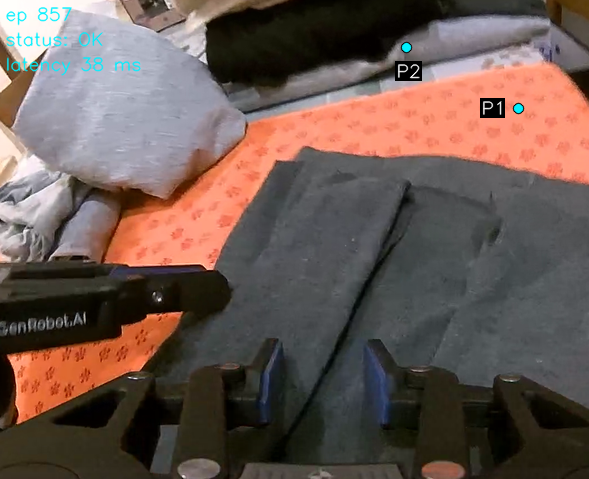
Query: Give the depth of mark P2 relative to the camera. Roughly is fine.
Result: 32 cm
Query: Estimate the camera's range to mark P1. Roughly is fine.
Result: 26 cm
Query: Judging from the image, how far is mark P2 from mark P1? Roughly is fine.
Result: 11 cm
